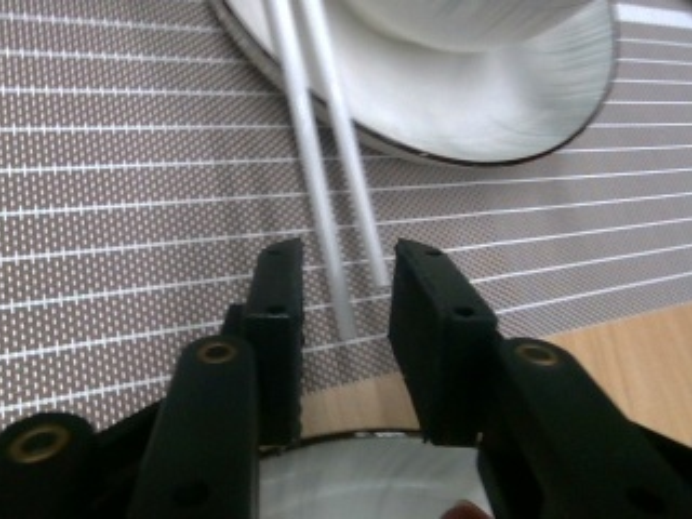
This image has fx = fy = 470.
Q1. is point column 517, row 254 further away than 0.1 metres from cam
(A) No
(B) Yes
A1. B

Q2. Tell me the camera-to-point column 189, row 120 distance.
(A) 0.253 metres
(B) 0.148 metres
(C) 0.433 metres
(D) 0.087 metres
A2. B

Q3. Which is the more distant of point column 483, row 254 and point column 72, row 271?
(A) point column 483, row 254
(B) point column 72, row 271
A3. A

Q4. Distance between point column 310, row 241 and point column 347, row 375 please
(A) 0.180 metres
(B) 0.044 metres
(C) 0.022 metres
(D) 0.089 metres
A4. B

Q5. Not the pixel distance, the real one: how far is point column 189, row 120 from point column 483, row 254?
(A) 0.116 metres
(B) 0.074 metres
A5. A

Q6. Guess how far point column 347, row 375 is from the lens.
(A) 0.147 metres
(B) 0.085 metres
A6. A

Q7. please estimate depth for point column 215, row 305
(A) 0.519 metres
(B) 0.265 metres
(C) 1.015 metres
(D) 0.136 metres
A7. D

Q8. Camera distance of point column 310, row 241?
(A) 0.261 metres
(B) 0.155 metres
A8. B

